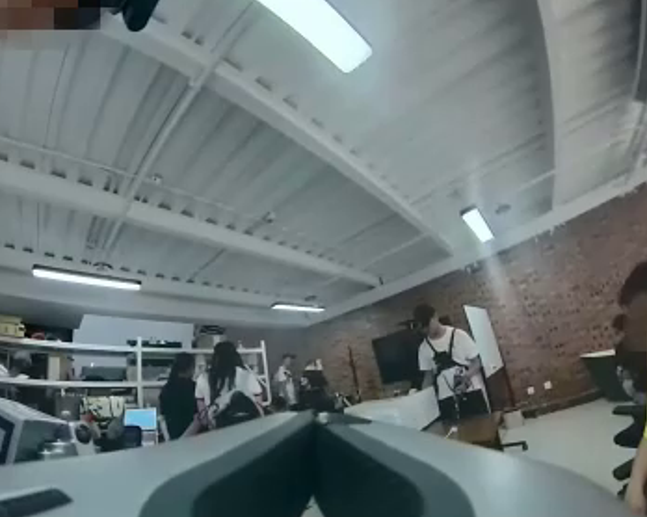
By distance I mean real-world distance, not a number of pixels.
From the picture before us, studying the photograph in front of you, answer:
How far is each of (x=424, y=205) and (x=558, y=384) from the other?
2.99 metres

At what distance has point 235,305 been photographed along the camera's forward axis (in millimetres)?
4749

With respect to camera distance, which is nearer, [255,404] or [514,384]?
[255,404]

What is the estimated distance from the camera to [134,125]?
1.58 m

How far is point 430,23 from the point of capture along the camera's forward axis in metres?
1.35

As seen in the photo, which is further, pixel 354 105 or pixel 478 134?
pixel 478 134

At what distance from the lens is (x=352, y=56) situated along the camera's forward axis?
1147mm

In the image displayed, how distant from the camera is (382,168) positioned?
8.283 feet

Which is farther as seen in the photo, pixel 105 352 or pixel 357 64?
pixel 105 352

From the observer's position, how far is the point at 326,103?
5.930ft

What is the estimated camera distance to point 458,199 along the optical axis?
323.9 centimetres

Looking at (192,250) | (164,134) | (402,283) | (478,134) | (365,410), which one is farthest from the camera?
(402,283)

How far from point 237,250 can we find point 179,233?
0.67 meters

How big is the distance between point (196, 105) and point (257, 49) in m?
0.54

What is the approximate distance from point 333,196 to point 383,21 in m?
1.66

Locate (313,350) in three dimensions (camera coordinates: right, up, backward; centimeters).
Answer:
(-20.9, -193.4, -570.5)

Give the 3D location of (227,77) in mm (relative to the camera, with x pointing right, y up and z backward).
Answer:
(-503, 975, -1316)

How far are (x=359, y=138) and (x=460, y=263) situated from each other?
118.31 inches

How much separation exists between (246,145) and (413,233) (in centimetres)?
267.8

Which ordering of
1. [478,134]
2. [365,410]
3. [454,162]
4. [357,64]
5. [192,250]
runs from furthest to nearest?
[192,250] > [454,162] > [478,134] > [365,410] > [357,64]

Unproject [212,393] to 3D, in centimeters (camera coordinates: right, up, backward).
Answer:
(-68.8, -84.0, -156.8)

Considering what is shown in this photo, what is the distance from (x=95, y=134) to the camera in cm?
153.1

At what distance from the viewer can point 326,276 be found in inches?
184.69
